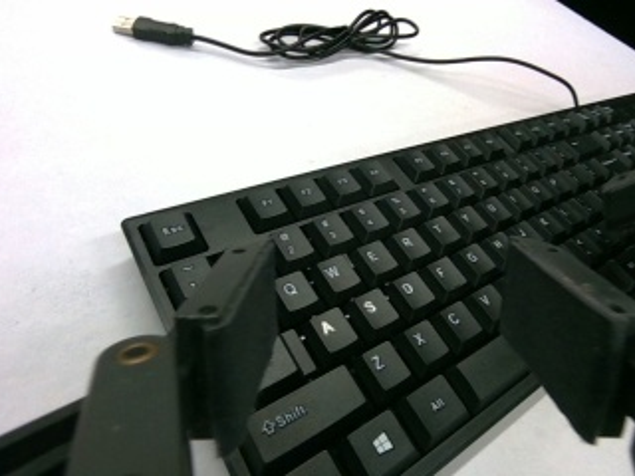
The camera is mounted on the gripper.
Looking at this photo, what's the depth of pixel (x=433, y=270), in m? 0.17
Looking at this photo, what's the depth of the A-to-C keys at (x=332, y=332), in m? 0.15
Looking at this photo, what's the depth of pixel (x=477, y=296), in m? 0.17
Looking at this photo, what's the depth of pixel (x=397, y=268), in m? 0.17
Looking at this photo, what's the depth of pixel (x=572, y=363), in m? 0.07
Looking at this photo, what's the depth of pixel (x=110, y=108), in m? 0.23
